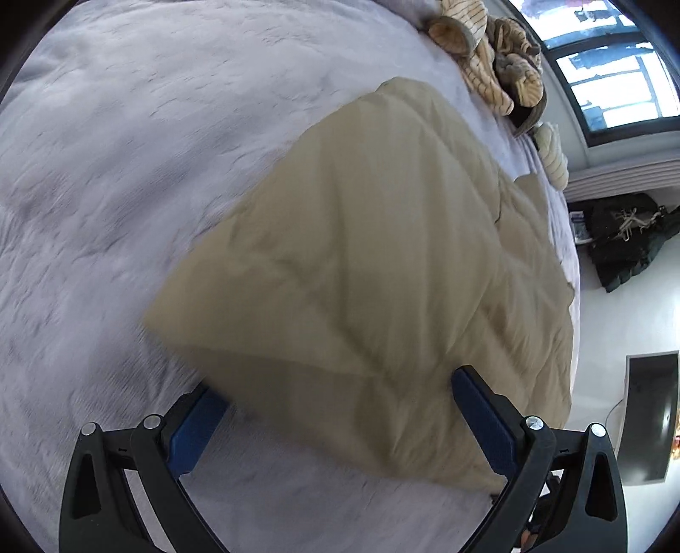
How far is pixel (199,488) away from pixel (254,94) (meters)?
0.221 meters
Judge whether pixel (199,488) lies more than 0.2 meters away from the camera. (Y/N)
N
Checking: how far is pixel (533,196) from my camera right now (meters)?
0.227 meters
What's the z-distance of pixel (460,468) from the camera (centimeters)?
11.8 centimeters
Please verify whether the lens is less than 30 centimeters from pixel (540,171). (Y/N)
N
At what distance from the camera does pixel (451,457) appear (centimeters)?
11.5 centimeters
